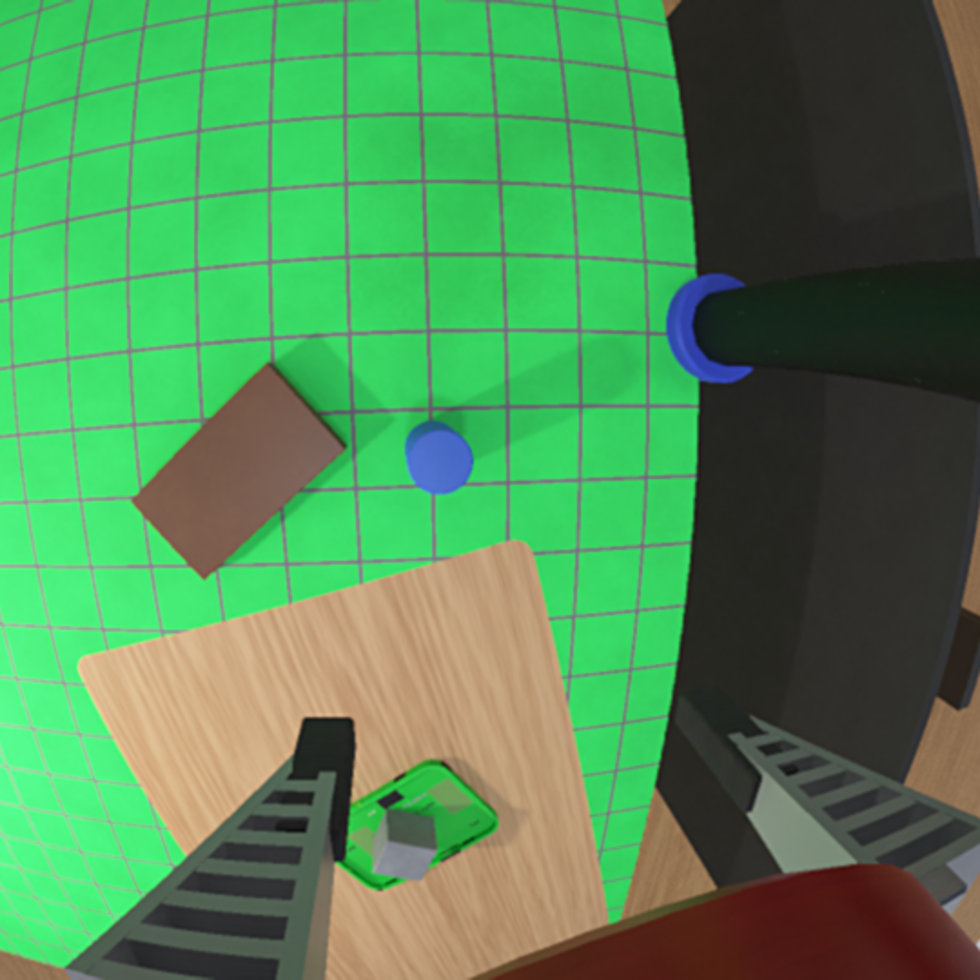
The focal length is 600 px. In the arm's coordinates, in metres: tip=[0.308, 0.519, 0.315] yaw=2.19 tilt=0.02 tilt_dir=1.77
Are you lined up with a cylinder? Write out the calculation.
Cylinder: at (438, 458)
Where the gripper would land: (426, 473)
Offset right in the image ~ 0.007 m
Offset up in the image ~ 0.010 m
Image right, in the arm's axes = (cos(yaw), sin(yaw)) = (cos(2.19), sin(2.19)) = (-0.580, 0.814)
Image up, in the arm's axes = (-sin(yaw), cos(yaw)) = (-0.814, -0.580)
Move = offset right * image right + offset up * image up = 0.007 * (-0.580, 0.814) + 0.010 * (-0.814, -0.580) = (-0.012, 0.000) m
Goal = tip + move = (0.308, 0.519) + (-0.012, 0.000) = (0.296, 0.519) m
Distance to move = sqrt((-0.012)**2 + 0.000**2) = 0.012 m
Lined up (within 0.02 m)? 0.012 < 0.02, so yes
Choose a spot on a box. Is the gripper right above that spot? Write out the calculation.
Box: at (238, 470)
Where the gripper would land: (426, 473)
Offset right in the image ~ -0.137 m
Offset up in the image ~ -0.002 m
Image right, in the arm's axes = (cos(yaw), sin(yaw)) = (cos(2.19), sin(2.19)) = (-0.580, 0.814)
Image up, in the arm's axes = (-sin(yaw), cos(yaw)) = (-0.814, -0.580)
Move = offset right * image right + offset up * image up = -0.137 * (-0.580, 0.814) + (-0.002) * (-0.814, -0.580) = (0.081, -0.110) m
Goal = tip + move = (0.308, 0.519) + (0.081, -0.110) = (0.389, 0.409) m
Distance to move = sqrt(0.081**2 + (-0.110)**2) = 0.137 m
Lined up (within 0.02 m)? 0.137 >= 0.02, so no
